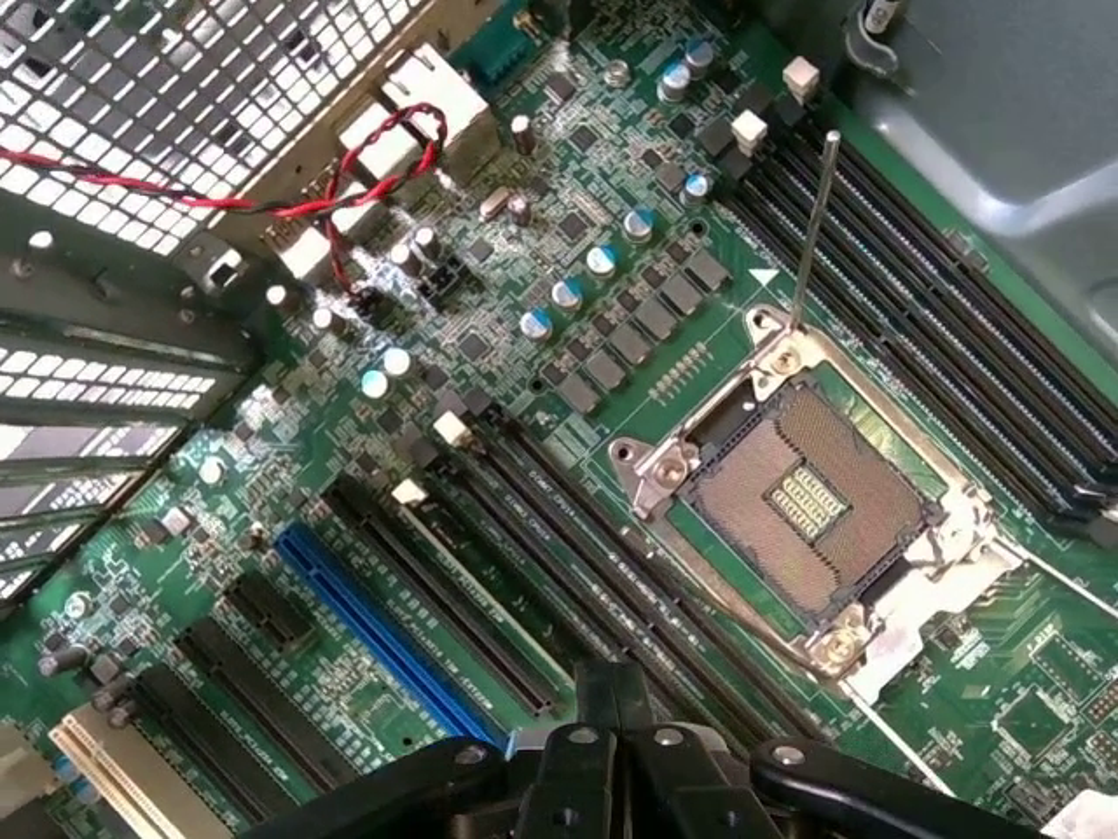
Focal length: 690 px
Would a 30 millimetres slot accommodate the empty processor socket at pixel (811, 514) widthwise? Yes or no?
No.
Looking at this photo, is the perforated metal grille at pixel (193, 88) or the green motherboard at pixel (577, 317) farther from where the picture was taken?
The green motherboard.
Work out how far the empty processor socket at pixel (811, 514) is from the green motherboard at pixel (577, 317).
90 millimetres.
